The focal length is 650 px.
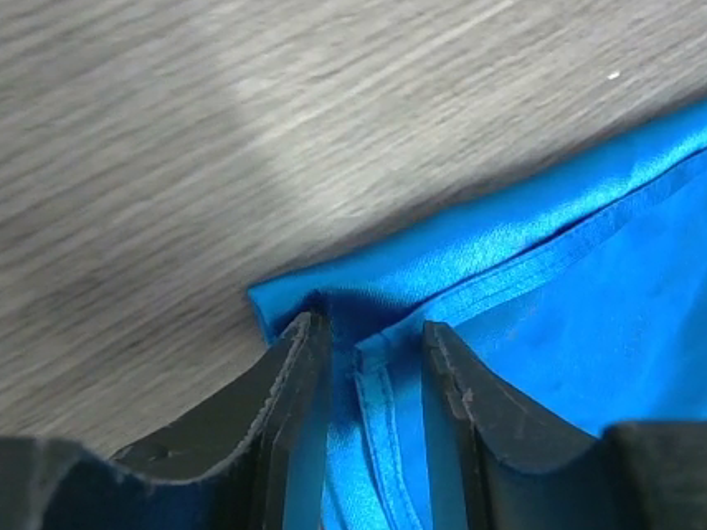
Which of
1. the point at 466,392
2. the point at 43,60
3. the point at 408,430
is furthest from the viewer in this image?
the point at 408,430

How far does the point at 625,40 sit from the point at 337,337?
0.119m

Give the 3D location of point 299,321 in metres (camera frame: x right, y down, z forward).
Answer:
(-0.012, 0.012, 0.143)

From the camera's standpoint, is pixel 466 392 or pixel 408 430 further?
pixel 408 430

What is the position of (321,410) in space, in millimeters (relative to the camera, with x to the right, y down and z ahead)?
(-6, 30, 133)

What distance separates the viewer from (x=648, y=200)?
18.7 centimetres

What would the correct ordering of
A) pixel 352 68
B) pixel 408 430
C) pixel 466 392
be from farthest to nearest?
pixel 408 430 > pixel 352 68 > pixel 466 392

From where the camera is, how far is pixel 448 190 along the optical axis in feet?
0.540

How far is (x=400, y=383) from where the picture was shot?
0.164m

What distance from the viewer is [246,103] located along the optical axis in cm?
13.7

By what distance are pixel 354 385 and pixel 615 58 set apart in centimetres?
11.8

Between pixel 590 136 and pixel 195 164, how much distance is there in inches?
4.42

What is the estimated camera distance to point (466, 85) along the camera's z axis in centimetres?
16.0

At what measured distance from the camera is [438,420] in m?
0.102

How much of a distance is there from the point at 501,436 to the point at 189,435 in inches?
1.55

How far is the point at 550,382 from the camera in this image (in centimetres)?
19.7

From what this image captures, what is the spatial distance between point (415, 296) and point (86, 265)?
75 millimetres

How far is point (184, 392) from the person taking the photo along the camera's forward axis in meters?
0.145

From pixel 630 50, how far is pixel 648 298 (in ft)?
0.258

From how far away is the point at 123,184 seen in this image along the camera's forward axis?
5.11 inches

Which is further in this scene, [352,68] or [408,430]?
[408,430]

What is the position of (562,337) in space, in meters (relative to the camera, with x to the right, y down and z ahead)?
(0.063, 0.022, 0.194)

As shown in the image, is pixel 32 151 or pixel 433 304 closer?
pixel 32 151
